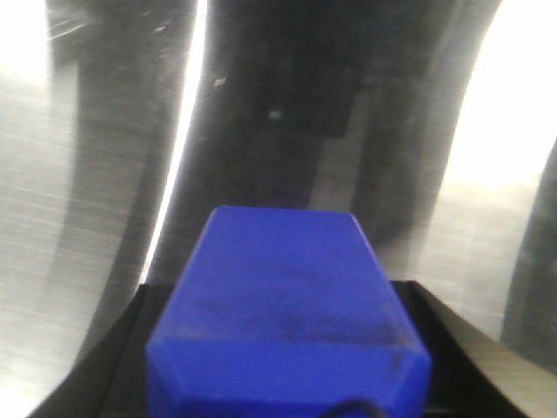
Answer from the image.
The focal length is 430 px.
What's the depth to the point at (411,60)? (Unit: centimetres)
Maybe 24.0 cm.

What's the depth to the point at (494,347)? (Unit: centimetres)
Maybe 8.3 cm.

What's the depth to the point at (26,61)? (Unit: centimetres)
Maybe 24.2 cm.

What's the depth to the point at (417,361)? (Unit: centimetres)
Maybe 6.5 cm.

